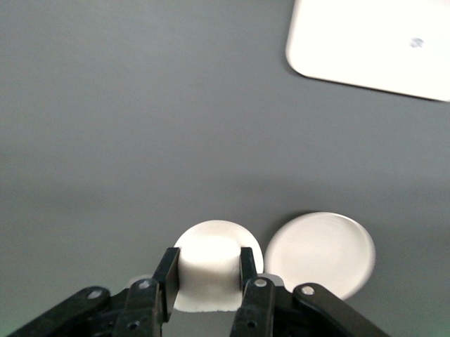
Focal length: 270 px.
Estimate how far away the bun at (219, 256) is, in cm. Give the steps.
True span ≈ 5.1 cm
Endpoints: (219, 220), (219, 311)
Span in the image = 311 - 220 = 91 px
Distance from the camera = focal length × true span / span in the image = 270 × 5.1 / 91 = 15.1 cm
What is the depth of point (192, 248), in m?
0.152
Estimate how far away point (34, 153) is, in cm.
46.0
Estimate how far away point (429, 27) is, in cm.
42.2
